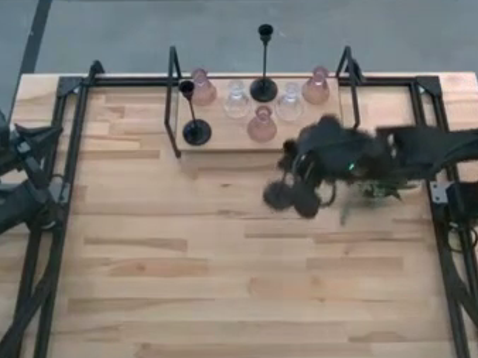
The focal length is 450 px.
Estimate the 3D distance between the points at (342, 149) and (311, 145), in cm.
7.6
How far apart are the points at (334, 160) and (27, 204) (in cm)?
63.0
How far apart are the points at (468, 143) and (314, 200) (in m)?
0.246
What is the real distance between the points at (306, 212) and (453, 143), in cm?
24.6
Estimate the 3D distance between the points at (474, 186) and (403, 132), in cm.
31.3
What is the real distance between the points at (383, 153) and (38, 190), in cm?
56.7
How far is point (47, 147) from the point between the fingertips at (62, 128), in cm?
4.7
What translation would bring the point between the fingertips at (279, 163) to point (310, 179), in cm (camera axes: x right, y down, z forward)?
4.6, 2.3, -7.5
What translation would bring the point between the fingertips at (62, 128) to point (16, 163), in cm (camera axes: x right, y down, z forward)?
-5.6, 6.4, -6.5
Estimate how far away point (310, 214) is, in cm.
73.9
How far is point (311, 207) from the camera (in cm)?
73.5
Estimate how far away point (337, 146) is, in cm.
65.0
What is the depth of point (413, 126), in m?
0.678
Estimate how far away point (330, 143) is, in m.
0.659
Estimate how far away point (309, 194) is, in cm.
73.0
